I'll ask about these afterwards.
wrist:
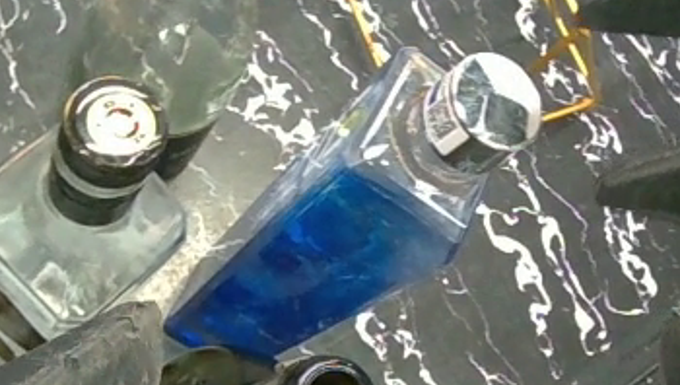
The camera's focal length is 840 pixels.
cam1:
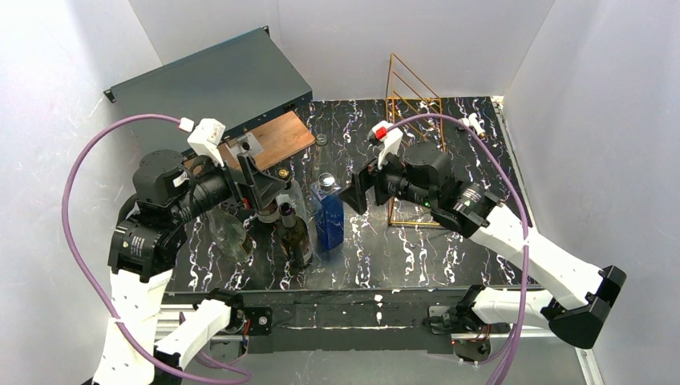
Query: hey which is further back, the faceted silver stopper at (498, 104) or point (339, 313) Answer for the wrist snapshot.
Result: Point (339, 313) is further.
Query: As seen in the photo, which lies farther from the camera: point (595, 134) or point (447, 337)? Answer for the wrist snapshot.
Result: Point (595, 134), by depth.
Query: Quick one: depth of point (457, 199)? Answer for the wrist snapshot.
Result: That's 28.0 cm.
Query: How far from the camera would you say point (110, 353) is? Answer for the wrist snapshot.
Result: Point (110, 353) sits about 12.6 cm away.
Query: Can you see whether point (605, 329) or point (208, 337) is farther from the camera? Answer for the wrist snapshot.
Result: Point (605, 329).
